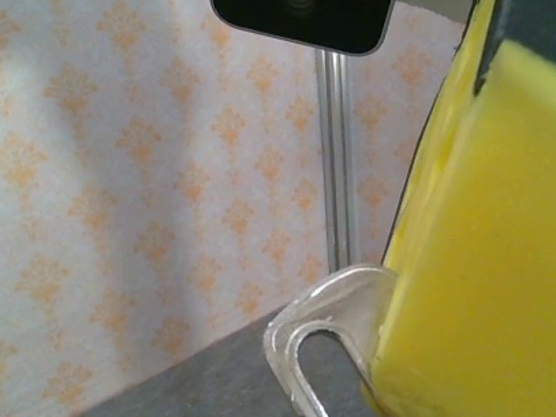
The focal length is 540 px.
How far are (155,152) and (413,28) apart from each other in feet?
1.302

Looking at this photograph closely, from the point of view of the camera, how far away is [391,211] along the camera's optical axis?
849 millimetres

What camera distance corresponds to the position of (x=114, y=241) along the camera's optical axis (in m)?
0.613

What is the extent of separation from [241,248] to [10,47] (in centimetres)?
38.2

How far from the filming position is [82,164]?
57.9cm

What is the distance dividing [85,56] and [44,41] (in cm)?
4.4

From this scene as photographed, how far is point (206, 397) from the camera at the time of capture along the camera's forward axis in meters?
0.593

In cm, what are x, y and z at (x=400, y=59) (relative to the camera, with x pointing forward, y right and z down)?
(78.5, 17.4, -21.0)

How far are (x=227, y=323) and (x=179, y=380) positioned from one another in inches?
5.40

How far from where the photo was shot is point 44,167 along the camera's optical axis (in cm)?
54.9

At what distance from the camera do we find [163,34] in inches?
25.25

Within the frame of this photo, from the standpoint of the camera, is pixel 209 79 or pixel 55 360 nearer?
pixel 55 360

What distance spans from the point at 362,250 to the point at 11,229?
55.5 cm

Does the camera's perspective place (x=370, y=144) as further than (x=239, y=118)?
Yes

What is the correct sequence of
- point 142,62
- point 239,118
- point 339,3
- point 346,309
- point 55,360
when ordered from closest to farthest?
point 346,309, point 339,3, point 55,360, point 142,62, point 239,118

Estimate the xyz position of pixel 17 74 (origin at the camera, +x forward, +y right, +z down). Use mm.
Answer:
(523, -253, -129)

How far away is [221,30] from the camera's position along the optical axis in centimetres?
70.5

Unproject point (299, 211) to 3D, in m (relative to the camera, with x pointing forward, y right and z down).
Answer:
(0.851, 0.034, 0.005)

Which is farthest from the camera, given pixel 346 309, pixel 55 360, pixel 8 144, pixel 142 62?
pixel 142 62

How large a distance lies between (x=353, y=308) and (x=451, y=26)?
2.436 ft

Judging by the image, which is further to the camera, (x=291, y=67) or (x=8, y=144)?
(x=291, y=67)

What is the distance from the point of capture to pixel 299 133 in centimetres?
83.4

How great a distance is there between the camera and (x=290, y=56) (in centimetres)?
80.2
